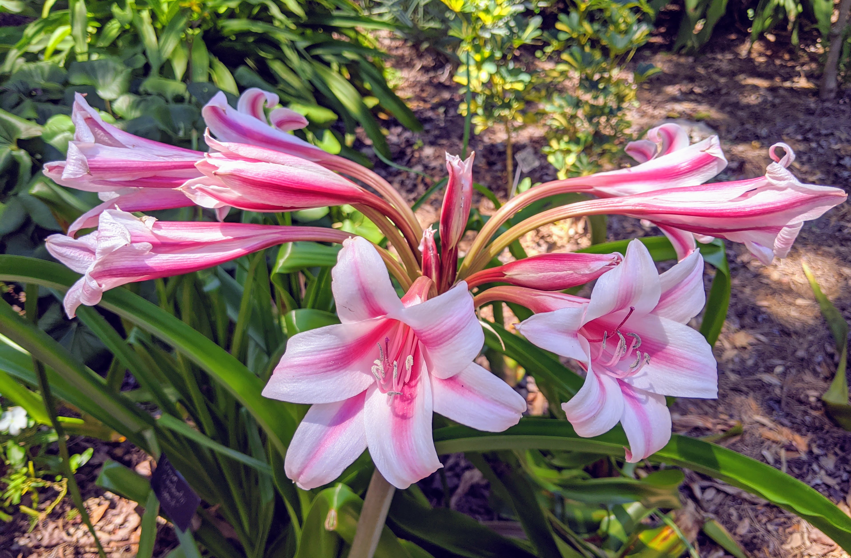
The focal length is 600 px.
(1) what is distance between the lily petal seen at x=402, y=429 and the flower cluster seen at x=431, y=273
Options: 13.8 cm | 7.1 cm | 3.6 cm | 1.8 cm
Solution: 7.1 cm
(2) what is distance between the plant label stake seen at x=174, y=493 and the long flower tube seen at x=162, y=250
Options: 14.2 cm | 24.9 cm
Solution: 14.2 cm
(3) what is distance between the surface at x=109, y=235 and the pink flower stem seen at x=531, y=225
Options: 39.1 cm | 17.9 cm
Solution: 17.9 cm
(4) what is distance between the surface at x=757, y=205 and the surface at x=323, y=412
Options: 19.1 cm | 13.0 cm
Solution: 19.1 cm
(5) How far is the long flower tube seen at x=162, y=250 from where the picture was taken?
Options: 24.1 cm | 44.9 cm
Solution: 24.1 cm
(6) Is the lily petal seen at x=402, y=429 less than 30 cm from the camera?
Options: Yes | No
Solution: Yes
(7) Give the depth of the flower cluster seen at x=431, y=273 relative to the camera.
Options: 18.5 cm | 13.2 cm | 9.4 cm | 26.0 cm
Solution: 26.0 cm
